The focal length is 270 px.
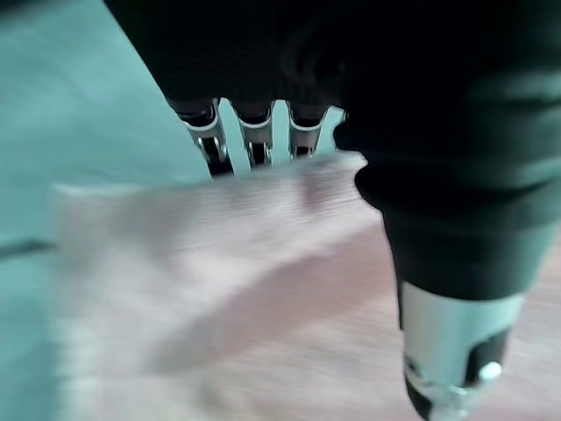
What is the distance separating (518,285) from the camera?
2.41 inches

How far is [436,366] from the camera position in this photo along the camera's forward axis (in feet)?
0.241

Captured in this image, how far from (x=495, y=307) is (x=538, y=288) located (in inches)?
4.57

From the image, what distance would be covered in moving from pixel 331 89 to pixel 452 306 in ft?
0.186

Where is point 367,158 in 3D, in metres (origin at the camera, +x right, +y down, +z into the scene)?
(0.019, -0.016, 0.066)

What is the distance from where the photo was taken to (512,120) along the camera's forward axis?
0.045 m

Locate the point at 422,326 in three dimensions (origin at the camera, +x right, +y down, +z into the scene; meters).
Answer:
(0.034, 0.025, 0.070)

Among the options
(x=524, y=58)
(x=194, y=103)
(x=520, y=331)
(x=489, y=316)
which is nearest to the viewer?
(x=524, y=58)

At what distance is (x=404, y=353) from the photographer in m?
0.081

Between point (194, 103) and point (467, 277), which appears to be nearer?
point (467, 277)

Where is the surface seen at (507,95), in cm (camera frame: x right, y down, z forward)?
(3.7, -2.2, 4.5)

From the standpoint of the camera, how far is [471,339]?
0.066 meters

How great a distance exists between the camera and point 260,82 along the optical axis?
0.075 m

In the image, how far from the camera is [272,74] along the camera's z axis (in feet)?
0.239

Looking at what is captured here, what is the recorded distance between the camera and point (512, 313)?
2.59 inches

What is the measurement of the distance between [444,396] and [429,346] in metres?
0.021

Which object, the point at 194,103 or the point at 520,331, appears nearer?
the point at 194,103

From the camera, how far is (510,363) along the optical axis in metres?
0.139

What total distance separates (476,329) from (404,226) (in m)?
0.029

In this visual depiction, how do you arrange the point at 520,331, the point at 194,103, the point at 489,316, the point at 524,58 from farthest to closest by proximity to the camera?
the point at 520,331 → the point at 194,103 → the point at 489,316 → the point at 524,58

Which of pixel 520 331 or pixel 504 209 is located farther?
pixel 520 331

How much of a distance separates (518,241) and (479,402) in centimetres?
13.1
